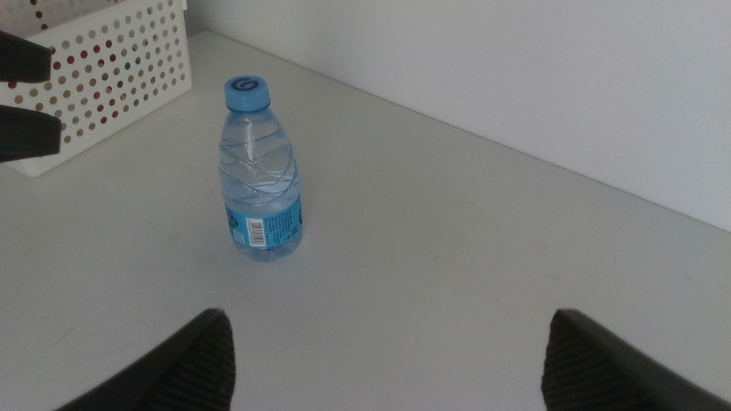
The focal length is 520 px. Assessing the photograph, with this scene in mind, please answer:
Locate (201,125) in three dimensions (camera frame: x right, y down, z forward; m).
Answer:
(-0.204, -0.100, 0.645)

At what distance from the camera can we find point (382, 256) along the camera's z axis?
48.5 cm

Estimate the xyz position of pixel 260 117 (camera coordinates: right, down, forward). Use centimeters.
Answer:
(-8.0, -6.7, 39.6)

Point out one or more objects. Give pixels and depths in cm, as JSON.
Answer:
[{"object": "bottle", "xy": [260, 171], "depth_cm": 40.8}, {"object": "dustbin", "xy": [115, 69], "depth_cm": 57.7}]

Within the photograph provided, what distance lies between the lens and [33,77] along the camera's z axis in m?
0.245

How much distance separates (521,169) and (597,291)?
18.1cm

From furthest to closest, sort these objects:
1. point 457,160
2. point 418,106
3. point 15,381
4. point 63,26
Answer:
point 418,106, point 457,160, point 63,26, point 15,381

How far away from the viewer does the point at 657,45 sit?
46.9cm

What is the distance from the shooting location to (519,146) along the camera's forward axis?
61.9cm

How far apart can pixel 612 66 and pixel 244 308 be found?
16.23 inches

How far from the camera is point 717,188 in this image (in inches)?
20.15

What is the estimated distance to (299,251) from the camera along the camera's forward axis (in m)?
0.488

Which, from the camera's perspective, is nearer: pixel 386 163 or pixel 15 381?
pixel 15 381

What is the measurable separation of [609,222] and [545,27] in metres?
0.206

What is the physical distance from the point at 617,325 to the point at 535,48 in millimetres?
286

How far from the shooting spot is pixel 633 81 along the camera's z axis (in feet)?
1.640

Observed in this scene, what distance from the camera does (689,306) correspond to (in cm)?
44.8

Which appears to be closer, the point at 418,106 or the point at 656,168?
the point at 656,168
